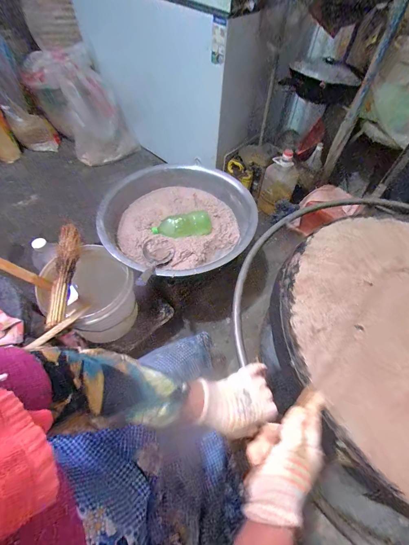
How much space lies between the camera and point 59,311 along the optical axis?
693 mm

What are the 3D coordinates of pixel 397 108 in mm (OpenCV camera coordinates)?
(771, -657, 1026)

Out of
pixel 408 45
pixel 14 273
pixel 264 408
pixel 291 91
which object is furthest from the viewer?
pixel 291 91

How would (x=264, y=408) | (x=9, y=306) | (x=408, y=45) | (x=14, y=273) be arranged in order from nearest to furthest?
(x=264, y=408) → (x=9, y=306) → (x=14, y=273) → (x=408, y=45)

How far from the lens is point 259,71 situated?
3.568 feet

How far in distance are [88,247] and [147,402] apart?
61.9 centimetres

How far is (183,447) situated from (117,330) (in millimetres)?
461

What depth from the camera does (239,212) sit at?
3.282 ft

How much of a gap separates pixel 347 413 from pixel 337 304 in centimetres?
20.2

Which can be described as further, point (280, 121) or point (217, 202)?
point (280, 121)

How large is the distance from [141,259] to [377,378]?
72.7 cm

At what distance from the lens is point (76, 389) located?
1.017 ft

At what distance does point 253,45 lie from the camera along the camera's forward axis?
0.994 meters

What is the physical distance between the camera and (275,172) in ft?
4.260

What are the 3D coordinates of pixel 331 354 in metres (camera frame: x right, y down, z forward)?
(0.241, 0.156, 0.485)

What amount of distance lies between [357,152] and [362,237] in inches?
30.54

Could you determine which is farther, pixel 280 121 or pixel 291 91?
pixel 280 121

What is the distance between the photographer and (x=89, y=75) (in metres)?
1.939

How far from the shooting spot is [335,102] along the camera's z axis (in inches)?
43.20

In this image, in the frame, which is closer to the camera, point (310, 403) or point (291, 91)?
point (310, 403)

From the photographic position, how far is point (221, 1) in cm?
165.2

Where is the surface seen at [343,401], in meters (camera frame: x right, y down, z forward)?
(0.240, 0.223, 0.444)

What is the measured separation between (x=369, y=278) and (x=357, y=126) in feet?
2.859
